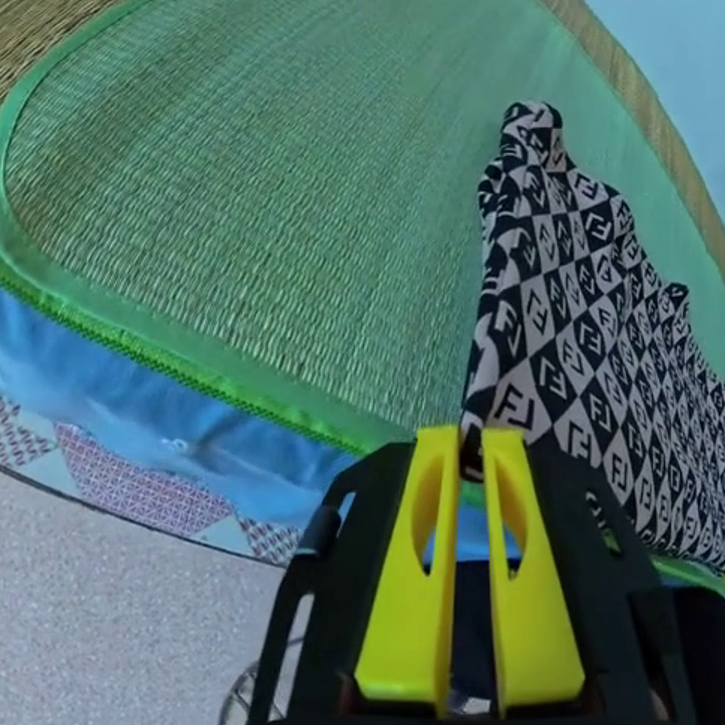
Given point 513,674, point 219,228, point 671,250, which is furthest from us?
point 671,250

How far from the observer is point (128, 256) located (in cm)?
22.5

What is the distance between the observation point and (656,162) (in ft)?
2.414

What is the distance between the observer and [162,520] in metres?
0.782

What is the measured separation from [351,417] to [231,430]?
7.6cm

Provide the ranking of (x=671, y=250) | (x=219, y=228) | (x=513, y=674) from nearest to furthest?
(x=513, y=674) → (x=219, y=228) → (x=671, y=250)

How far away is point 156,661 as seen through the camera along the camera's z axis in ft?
2.229

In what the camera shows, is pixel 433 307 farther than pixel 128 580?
No

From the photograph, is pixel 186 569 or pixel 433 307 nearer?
pixel 433 307

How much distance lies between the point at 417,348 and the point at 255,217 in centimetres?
14.2

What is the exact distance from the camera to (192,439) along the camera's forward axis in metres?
0.268

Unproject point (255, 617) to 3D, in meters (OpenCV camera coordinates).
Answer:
(-0.265, 0.537, 0.808)

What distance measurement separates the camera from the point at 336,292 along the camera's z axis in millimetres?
283

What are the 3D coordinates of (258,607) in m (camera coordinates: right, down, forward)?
(-0.257, 0.517, 0.819)

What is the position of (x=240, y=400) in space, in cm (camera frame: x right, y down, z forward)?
(-7.0, 2.0, 23.8)

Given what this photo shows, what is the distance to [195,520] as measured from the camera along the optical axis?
0.815m

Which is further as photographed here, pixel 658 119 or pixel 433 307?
pixel 658 119

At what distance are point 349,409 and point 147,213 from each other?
0.569ft

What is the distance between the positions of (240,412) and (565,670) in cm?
22.3

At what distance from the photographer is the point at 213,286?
0.246m

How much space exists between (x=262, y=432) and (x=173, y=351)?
0.236 feet

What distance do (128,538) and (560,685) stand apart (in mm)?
901

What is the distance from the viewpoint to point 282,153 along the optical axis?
0.289 metres
